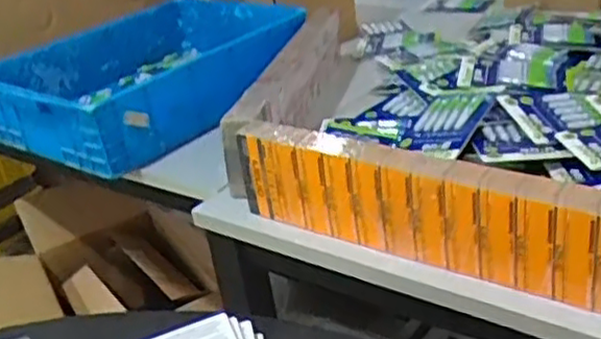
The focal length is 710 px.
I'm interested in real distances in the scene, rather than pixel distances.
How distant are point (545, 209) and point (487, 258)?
0.094m

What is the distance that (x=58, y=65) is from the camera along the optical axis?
4.333 feet

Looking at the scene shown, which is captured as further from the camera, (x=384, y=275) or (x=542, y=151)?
(x=542, y=151)

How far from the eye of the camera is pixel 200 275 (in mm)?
1582

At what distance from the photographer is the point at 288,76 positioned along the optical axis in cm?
108.6

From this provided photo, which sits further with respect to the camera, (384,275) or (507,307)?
(384,275)

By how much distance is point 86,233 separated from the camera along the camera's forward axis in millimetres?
1671

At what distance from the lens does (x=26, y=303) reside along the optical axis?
57.98 inches

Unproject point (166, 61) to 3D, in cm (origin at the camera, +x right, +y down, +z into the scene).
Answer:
(-27.7, -22.4, 150.5)

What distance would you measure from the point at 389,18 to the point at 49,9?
69.5cm

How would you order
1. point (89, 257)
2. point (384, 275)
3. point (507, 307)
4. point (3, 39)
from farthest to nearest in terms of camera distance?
point (89, 257) → point (3, 39) → point (384, 275) → point (507, 307)

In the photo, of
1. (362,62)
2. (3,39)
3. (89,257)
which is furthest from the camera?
(89,257)

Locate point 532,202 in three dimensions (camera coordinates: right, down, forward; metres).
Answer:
(0.217, 0.031, 0.658)

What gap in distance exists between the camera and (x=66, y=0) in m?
1.309

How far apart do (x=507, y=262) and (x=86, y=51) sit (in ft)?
3.077

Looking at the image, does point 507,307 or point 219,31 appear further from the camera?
point 219,31

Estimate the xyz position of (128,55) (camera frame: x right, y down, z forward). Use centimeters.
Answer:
(-33.4, -22.2, 142.4)

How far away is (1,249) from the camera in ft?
7.883

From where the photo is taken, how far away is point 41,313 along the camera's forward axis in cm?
147.7

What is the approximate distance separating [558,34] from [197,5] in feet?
2.341

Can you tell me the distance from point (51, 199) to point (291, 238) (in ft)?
3.078

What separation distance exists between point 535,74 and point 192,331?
662 mm

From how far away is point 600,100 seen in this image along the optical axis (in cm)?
93.2
